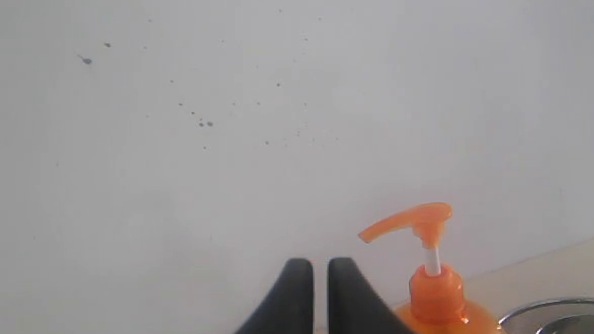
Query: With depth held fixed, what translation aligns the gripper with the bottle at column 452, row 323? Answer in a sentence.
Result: In the wrist camera view, aligning the jaws with the bottle at column 452, row 323 takes a move of 8.8 cm to the right and 14.2 cm down.
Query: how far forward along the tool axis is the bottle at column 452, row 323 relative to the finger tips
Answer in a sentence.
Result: Depth-wise, along the approach, the bottle at column 452, row 323 lies in front of the fingers by 18.7 cm.
